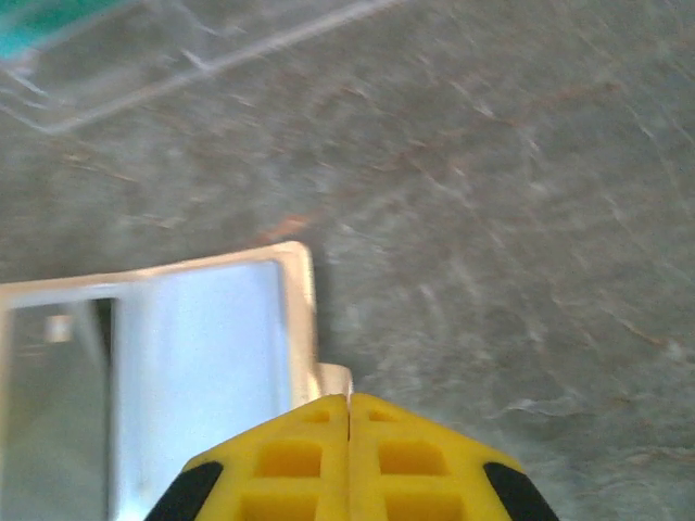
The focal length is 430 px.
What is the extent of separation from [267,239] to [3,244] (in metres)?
0.156

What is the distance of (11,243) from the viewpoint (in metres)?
0.215

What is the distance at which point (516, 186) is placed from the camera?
5.35 inches

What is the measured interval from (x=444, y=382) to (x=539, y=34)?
119mm

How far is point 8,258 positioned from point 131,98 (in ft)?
0.344

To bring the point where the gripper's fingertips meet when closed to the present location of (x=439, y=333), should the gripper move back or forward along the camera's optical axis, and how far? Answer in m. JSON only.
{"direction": "forward", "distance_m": 0.045}

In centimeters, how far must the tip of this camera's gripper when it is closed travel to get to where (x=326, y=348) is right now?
5.8

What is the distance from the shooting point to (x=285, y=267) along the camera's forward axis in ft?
0.506

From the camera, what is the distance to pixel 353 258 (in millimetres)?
151

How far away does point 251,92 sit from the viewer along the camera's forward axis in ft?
0.579

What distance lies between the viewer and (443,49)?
150mm

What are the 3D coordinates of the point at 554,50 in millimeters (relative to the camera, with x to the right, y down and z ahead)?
(66, -68, 137)

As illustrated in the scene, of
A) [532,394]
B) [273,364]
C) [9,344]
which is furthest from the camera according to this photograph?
[9,344]

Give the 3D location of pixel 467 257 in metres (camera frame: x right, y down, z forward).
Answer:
(0.038, 0.000, 0.138)

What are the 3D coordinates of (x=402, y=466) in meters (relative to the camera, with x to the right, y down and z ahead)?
(0.009, 0.036, 0.072)

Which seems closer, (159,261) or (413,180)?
(413,180)

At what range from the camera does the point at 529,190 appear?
0.441 ft

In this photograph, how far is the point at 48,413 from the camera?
0.600 ft

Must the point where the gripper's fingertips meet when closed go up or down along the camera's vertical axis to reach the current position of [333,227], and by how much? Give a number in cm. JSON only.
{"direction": "up", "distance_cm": 4.6}

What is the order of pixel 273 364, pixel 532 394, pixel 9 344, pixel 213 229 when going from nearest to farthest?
1. pixel 532 394
2. pixel 273 364
3. pixel 213 229
4. pixel 9 344

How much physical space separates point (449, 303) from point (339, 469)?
0.278ft

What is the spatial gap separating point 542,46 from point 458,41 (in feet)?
0.091

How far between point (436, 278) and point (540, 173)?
47 millimetres

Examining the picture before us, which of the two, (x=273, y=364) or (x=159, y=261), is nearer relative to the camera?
(x=273, y=364)

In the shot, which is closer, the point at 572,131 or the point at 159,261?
the point at 572,131

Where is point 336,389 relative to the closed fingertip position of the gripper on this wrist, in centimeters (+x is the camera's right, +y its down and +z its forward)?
(-0.6, 1.0, 5.2)

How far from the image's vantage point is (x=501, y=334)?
13.1 cm
